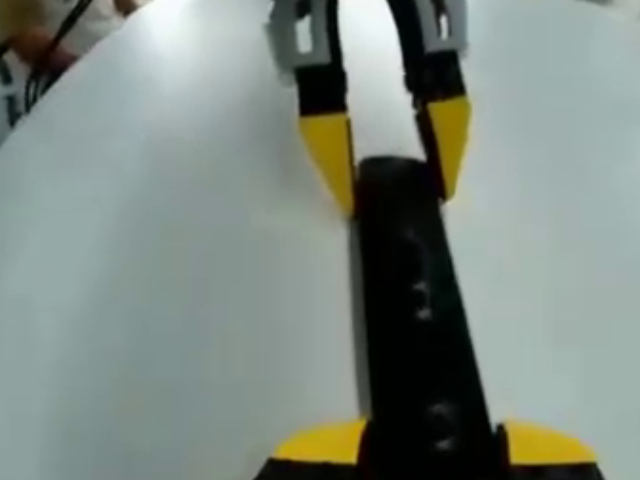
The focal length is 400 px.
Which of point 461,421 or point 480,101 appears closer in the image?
point 461,421

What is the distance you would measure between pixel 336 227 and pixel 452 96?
0.267 feet

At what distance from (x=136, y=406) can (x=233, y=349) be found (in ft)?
0.159

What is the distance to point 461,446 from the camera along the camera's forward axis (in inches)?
3.87

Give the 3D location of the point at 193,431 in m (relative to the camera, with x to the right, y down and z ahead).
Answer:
(-0.051, 0.069, 0.133)

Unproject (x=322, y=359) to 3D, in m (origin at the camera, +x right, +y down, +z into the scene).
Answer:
(0.000, 0.045, 0.149)

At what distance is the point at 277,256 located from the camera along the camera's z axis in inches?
7.18

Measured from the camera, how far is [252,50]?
0.331 m

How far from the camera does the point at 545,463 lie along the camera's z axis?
0.072 metres

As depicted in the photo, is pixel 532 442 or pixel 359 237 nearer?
pixel 532 442

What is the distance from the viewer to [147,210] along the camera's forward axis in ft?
0.676

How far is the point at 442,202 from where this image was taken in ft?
0.617

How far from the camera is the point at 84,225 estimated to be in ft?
0.664

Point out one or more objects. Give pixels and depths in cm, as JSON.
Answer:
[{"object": "remote", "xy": [421, 328], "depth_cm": 12.4}]

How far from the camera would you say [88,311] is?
0.550 ft

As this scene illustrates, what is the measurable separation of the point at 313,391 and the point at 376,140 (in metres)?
0.152

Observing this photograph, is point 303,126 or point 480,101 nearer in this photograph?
point 303,126

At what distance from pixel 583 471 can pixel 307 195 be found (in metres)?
0.172
